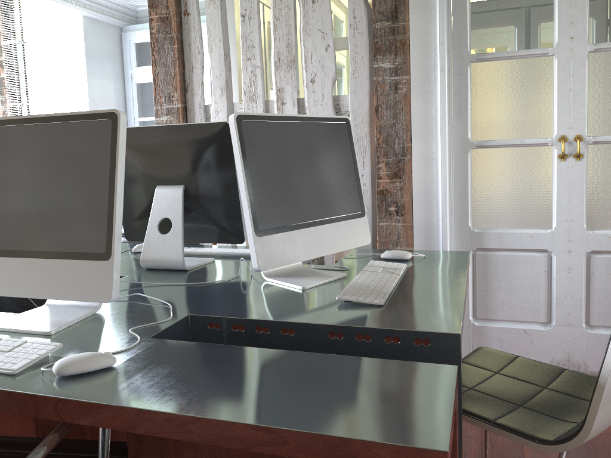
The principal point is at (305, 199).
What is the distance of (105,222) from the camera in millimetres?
1131

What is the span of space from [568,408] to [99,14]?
649 cm

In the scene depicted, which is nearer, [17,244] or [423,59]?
[17,244]

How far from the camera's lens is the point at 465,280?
1480 millimetres

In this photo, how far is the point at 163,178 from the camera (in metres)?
1.80

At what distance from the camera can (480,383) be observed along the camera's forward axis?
1463mm

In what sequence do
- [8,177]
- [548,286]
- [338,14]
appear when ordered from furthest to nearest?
[338,14]
[548,286]
[8,177]

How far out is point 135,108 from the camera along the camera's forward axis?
22.4ft

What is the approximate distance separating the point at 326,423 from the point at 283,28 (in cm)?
240

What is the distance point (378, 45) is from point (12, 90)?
7.95 feet

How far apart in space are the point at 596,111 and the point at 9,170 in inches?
92.3

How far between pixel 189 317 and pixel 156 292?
26cm

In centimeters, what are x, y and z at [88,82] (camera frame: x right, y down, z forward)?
(-256, -138, 623)

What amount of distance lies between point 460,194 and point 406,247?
1.22ft

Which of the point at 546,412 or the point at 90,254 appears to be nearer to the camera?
the point at 90,254

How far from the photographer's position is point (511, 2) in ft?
8.07

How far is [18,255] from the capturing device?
1.20m

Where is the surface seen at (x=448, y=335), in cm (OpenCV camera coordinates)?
(29, 28, 107)

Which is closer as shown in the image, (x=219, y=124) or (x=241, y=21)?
(x=219, y=124)

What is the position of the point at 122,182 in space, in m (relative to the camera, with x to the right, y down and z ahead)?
(-0.40, -0.04, 1.15)

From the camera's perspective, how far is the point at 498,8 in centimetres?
248

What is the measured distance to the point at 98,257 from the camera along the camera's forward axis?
1.13m

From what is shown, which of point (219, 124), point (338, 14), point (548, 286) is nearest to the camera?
point (219, 124)
